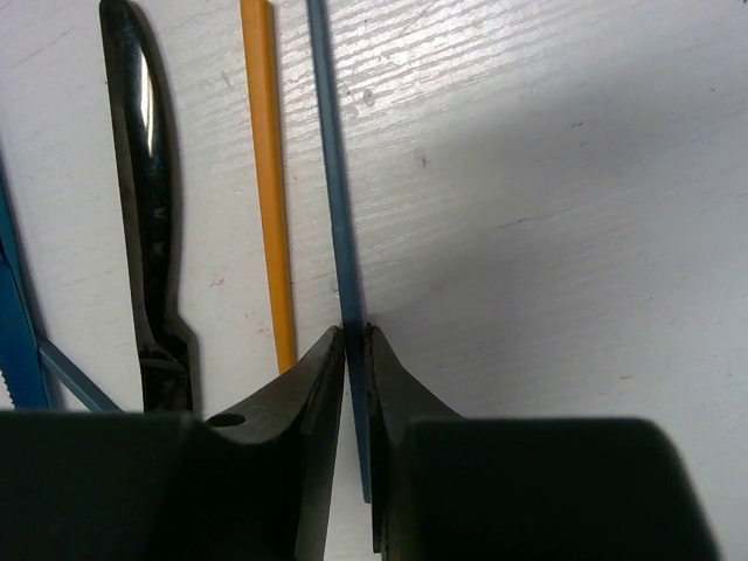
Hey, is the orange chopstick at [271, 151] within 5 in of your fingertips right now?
Yes.

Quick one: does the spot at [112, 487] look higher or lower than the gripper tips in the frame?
Lower.

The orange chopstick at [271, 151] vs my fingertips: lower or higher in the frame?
Higher.

